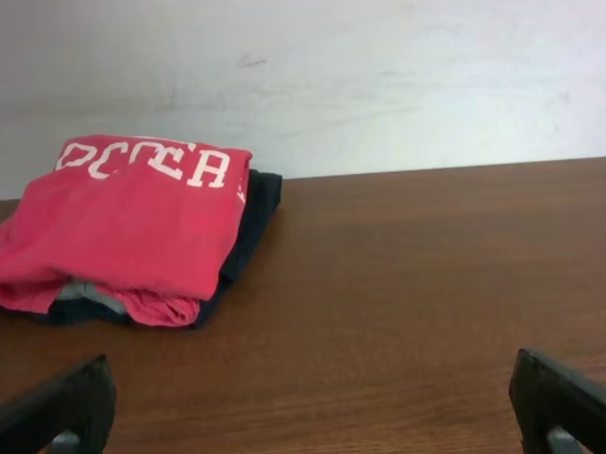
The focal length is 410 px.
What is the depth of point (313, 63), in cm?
54.9
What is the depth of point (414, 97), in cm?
58.0
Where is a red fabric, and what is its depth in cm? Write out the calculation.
Location: (121, 225)
Edge pixels: (11, 216), (233, 240)
Size in pixels = √((233 - 11)² + (240 - 216)²) = 223 px
True size ≈ 19.9 cm
Distance = focal length × true size / size in pixels = 410 × 19.9 / 223 = 36.6 cm
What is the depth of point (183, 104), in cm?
56.1
